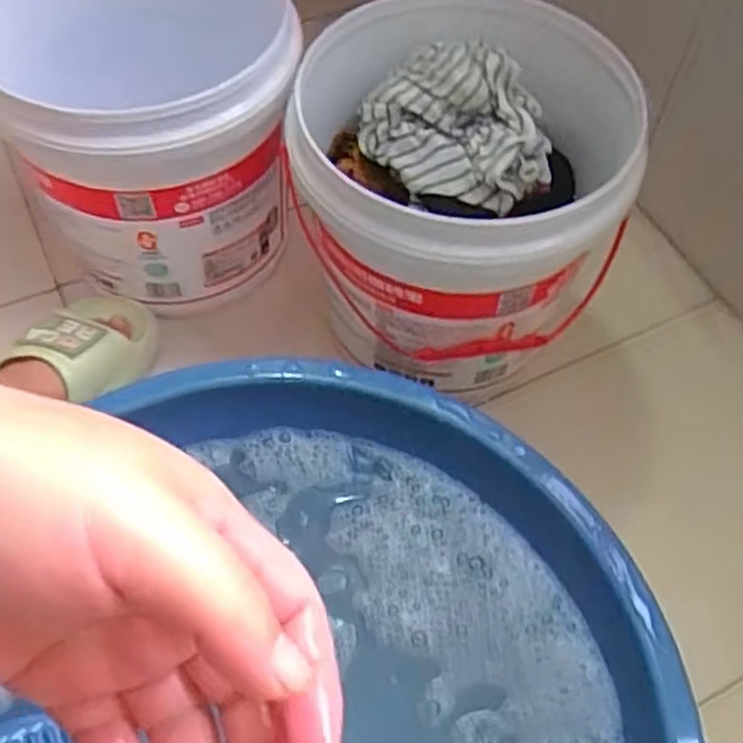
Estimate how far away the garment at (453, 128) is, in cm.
63.0
